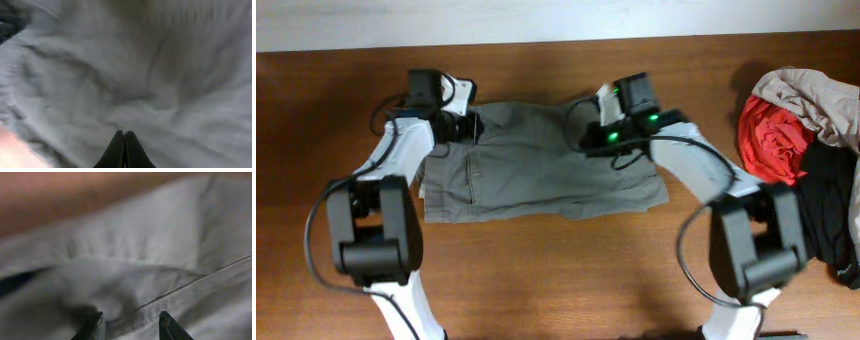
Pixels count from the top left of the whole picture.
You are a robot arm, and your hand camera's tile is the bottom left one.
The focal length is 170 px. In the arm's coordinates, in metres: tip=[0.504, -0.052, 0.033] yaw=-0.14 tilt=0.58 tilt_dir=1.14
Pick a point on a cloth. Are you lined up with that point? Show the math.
Cloth: at (175, 245)
Spot straight below the gripper: (122, 308)
Gap right in the image ≈ 0.046 m
Gap up in the image ≈ 0.054 m
Image right, in the arm's axes = (cos(yaw), sin(yaw)) = (cos(-0.14), sin(-0.14)) = (0.990, -0.140)
Image up, in the arm's axes = (-sin(yaw), cos(yaw)) = (0.140, 0.990)
Move = gap right × image right + gap up × image up = 0.046 × (0.990, -0.140) + 0.054 × (0.140, 0.990) = (0.053, 0.047) m
Target = tip + move = (0.504, -0.052) + (0.053, 0.047) = (0.557, -0.005) m
Distance to move = √(0.053² + 0.047²) = 0.071 m
Lined up (within 0.02 m)? 0.071 ≥ 0.02, so no
